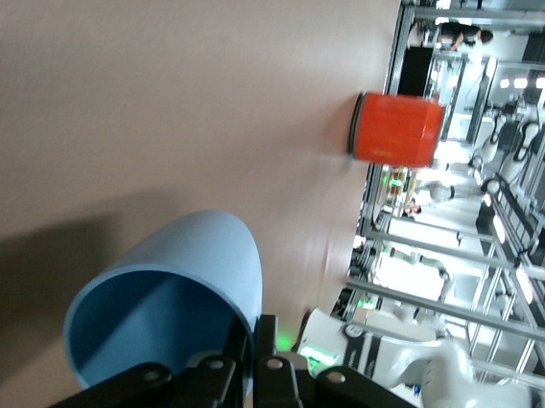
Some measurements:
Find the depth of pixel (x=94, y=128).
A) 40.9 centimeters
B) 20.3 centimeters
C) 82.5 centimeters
B
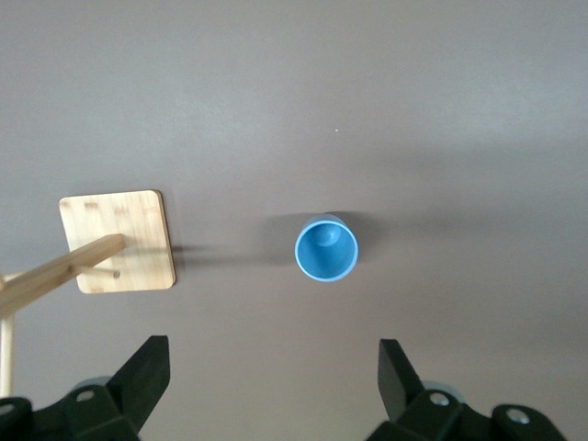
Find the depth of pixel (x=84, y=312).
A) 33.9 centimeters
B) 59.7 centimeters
B
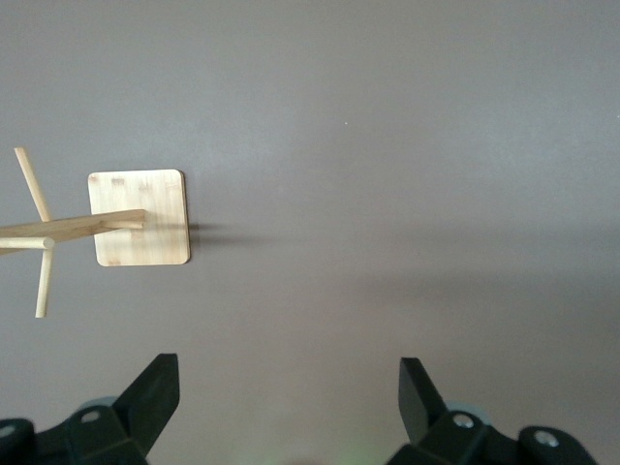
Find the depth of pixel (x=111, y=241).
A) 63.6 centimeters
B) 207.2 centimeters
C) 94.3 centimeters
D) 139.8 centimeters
A
